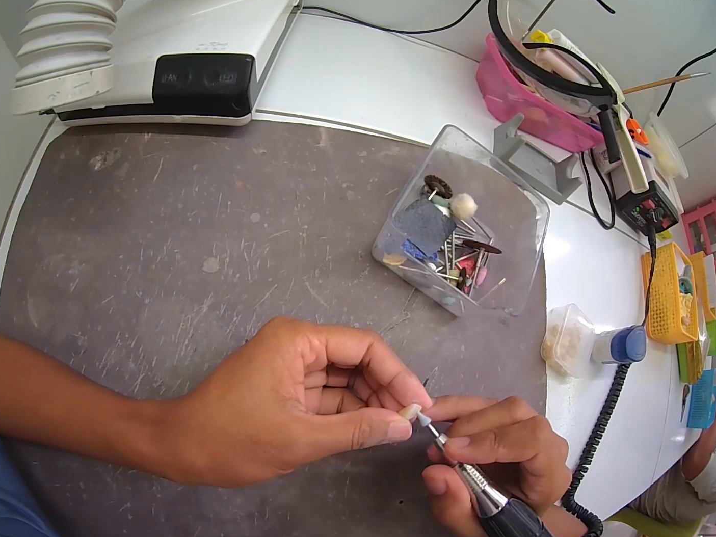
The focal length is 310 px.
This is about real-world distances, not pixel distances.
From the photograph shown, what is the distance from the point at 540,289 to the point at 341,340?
7.79 inches

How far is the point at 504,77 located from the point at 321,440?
13.31 inches

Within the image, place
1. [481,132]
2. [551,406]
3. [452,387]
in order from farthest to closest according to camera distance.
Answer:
[481,132] → [551,406] → [452,387]

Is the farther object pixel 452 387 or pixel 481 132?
pixel 481 132

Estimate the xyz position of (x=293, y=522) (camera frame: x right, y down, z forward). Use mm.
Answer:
(-40, 168, 154)

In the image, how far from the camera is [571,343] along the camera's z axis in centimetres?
23.8

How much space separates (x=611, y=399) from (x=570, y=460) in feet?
0.276

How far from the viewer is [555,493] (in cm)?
10.3

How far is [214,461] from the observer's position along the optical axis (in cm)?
9.9

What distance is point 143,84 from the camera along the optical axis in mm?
154

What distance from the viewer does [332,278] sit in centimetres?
20.4

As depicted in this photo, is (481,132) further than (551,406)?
Yes

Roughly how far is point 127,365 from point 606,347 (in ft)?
1.301

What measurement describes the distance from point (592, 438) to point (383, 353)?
0.943 feet

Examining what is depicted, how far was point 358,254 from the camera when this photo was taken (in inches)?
8.40

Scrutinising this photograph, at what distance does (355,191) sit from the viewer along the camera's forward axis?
0.739ft

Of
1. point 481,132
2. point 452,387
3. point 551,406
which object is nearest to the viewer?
point 452,387

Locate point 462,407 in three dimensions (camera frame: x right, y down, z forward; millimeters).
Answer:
(56, 72, 147)

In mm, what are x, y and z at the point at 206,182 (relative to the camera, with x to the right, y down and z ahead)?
(-107, -62, 199)

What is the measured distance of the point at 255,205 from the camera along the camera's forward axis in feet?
0.670

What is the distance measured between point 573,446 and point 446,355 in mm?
198

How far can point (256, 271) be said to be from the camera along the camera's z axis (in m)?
0.193
